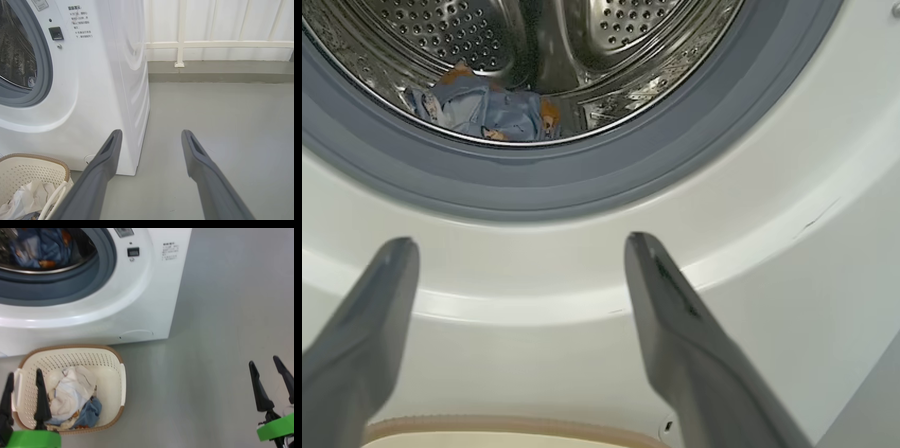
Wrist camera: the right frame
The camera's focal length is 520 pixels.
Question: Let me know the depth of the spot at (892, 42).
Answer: 28.1 centimetres

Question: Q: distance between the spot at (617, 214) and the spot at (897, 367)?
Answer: 48.9 centimetres

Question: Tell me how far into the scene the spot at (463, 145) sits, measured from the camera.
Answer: 35.9 centimetres

